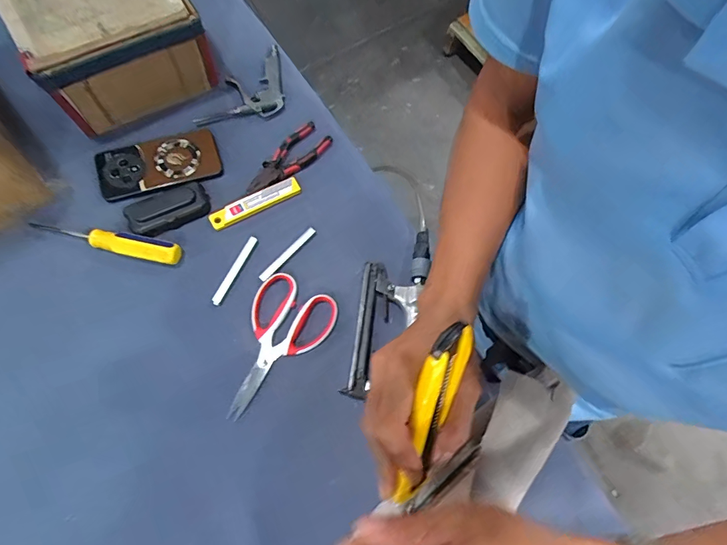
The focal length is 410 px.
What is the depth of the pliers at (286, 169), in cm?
61.7
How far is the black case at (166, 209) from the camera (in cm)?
57.6
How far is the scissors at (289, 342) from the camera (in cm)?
53.6
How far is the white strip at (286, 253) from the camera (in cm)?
57.7
